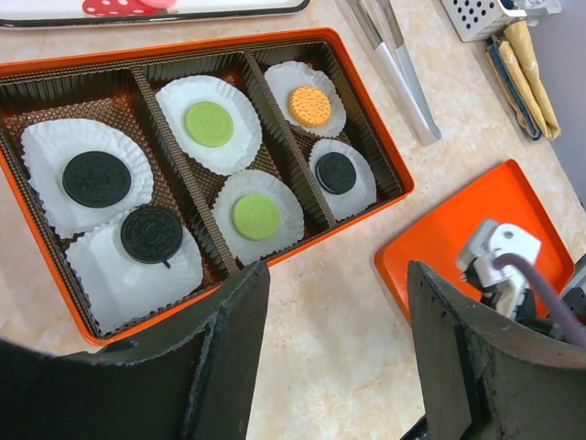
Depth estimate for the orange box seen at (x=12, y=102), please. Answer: 31.2 centimeters
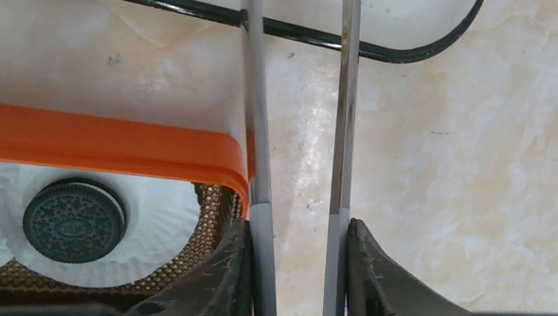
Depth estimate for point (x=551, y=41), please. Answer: 23.5 centimeters
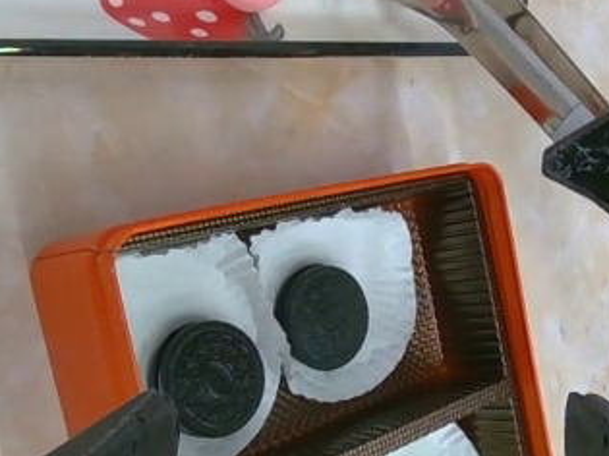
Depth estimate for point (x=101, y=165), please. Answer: 32.8 centimeters
